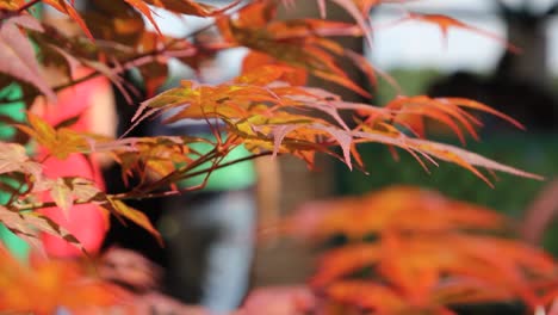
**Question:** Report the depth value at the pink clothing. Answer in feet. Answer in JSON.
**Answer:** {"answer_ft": 14.9}

